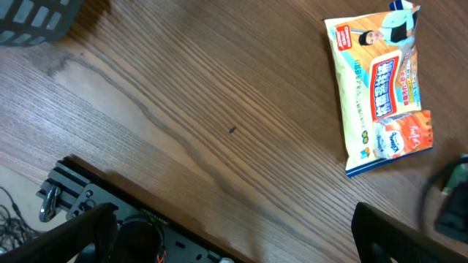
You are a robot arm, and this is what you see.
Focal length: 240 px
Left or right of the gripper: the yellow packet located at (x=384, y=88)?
right
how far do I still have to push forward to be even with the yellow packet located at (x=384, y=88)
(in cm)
24.5cm
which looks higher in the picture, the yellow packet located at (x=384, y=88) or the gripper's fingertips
the yellow packet located at (x=384, y=88)
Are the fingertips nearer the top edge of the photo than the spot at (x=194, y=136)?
no
